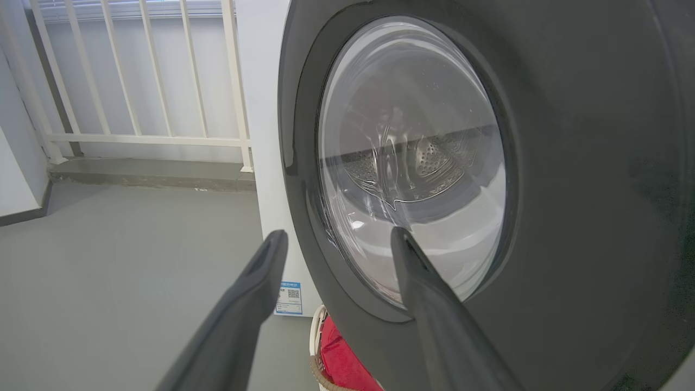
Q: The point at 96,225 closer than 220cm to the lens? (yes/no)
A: Yes.
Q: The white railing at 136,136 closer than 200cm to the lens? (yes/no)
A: Yes.
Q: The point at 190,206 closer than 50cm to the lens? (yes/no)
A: No.
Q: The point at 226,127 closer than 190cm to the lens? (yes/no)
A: Yes.
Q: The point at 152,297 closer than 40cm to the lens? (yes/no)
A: No.
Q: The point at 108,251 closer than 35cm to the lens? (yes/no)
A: No.
